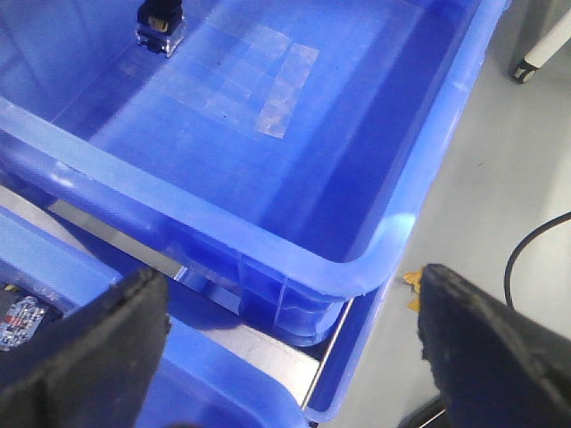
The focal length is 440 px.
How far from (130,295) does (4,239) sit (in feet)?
0.464

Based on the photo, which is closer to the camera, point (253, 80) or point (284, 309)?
point (284, 309)

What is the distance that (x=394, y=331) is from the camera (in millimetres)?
1103

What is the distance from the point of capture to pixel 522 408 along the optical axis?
0.228 feet

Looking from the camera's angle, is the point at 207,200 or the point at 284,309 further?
the point at 207,200

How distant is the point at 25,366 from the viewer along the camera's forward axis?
0.068m

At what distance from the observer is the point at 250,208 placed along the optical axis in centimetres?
38.5

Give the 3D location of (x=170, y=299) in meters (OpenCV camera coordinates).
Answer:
(-0.088, 0.078, 0.335)

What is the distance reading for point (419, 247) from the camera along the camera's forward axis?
1.179 meters

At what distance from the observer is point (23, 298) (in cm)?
30.5

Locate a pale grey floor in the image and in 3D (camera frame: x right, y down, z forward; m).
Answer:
[500, 178], at (0.620, -0.051, 1.285)

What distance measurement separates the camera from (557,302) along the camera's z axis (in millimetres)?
1109

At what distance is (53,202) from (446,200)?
1.087m

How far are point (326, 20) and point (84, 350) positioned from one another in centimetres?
48.8

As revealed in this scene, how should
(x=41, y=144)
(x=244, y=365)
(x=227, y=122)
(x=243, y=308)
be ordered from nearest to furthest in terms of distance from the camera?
(x=244, y=365), (x=41, y=144), (x=243, y=308), (x=227, y=122)

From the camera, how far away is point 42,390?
0.204ft

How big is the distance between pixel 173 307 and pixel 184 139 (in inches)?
6.22

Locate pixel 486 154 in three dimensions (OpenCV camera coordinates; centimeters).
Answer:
(59.8, -12.4, 132.2)

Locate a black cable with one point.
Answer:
[522,243]
